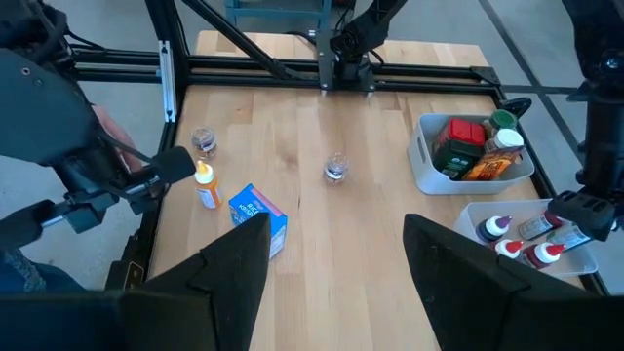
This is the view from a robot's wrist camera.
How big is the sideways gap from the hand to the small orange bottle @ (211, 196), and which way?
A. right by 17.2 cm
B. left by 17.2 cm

B. left by 17.2 cm

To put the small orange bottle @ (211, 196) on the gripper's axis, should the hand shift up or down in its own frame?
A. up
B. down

B. down

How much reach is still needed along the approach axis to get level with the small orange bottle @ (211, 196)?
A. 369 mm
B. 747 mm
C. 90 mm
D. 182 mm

A. 369 mm

